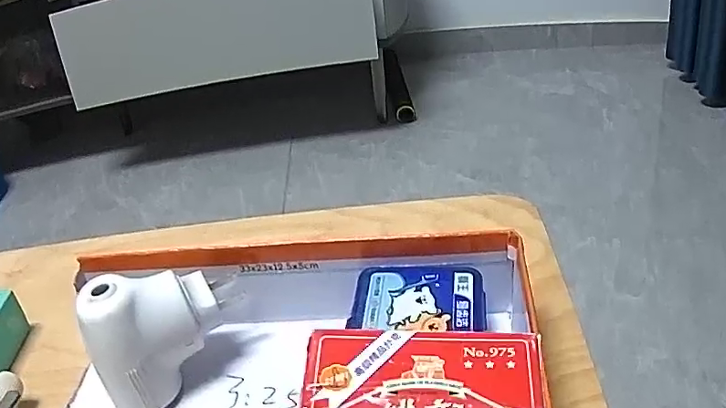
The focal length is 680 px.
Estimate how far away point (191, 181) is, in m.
1.259
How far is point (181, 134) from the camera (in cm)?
141.7
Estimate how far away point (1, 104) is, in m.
1.241
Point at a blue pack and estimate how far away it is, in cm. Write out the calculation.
Location: (394, 298)
Edge pixels: (355, 298), (483, 298)
Apparent size = 483 − 355 = 128 px
Actual size ≈ 5.6 cm
Distance from the camera = focal length × actual size / apparent size = 680 × 5.6 / 128 = 29.7 cm
